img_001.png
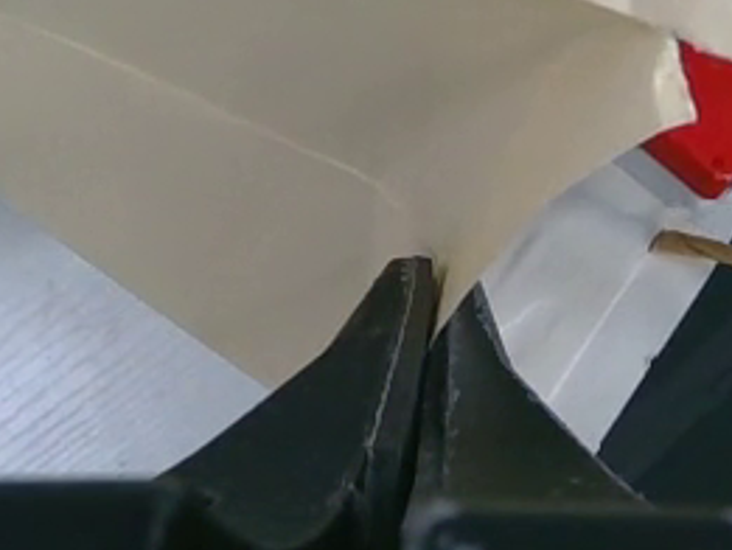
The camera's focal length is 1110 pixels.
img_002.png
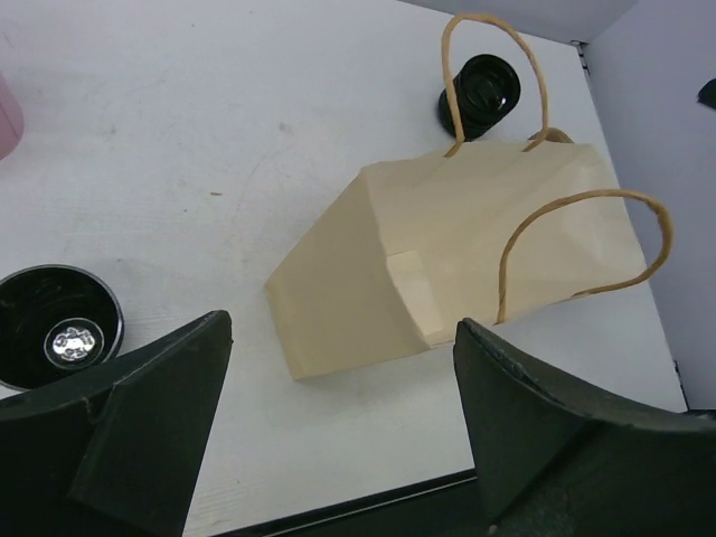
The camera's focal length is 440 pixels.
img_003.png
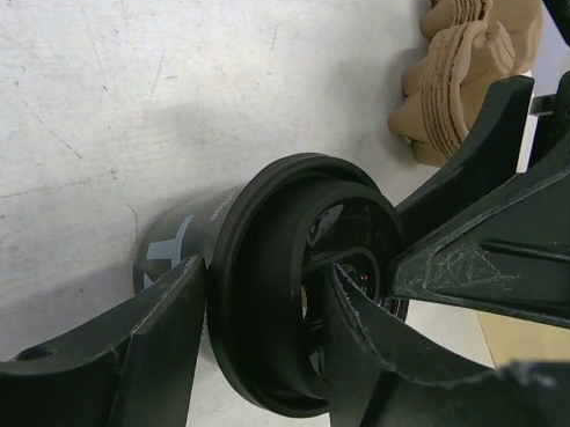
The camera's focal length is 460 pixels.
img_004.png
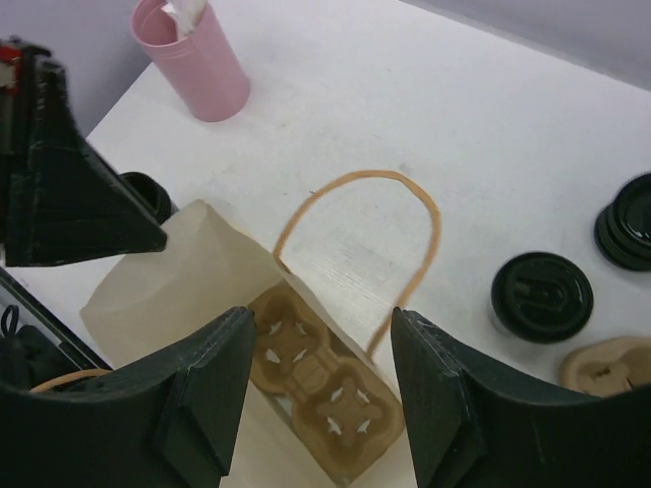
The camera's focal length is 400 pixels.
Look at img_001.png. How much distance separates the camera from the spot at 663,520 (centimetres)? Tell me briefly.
Approximately 3.3 centimeters.
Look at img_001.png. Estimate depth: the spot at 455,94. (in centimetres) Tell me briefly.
Somewhere near 14.1 centimeters.
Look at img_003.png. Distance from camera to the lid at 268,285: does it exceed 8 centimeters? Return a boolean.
true
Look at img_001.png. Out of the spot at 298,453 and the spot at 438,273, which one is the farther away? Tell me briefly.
I'd go with the spot at 438,273.
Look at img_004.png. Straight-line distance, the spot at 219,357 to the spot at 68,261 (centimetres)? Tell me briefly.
That's roughly 16.6 centimeters.
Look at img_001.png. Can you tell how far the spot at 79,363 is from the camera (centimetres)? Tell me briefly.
33.3 centimeters.
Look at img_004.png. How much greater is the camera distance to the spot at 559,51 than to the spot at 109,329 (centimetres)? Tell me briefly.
It's 31.4 centimeters deeper.
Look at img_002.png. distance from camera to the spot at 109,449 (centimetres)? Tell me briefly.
Close to 7.8 centimeters.
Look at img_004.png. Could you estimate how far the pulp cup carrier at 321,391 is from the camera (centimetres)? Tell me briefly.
43.7 centimeters, roughly.
